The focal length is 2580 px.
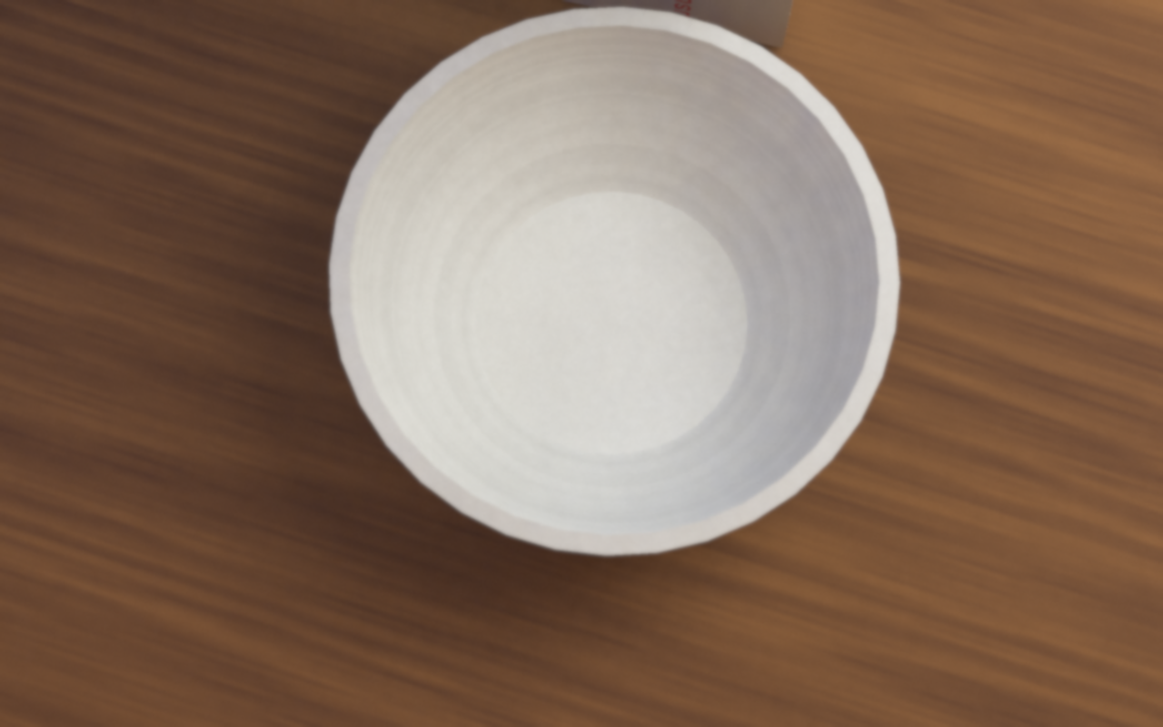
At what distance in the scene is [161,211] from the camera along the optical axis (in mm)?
425

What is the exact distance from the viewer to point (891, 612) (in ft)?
1.34

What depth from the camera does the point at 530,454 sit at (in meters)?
0.41

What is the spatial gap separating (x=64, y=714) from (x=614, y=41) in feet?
0.45

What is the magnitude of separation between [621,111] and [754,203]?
26mm

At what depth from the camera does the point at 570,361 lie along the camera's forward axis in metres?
0.41

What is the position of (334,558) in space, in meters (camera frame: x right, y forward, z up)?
(-0.039, 0.411, -0.031)

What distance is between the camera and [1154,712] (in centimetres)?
40.5

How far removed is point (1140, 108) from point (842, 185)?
0.208 feet

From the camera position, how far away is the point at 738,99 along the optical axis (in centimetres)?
40.7

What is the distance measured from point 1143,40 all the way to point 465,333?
12.5cm

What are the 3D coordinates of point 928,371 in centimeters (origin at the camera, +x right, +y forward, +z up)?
(5.6, 41.9, -0.1)

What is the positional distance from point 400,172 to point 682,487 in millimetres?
66

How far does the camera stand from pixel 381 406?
385 mm

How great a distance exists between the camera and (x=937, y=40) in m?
0.43

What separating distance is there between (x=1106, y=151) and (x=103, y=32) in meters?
0.17

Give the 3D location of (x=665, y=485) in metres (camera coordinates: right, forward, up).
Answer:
(0.013, 0.403, -0.019)

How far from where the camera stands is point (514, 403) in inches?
16.26
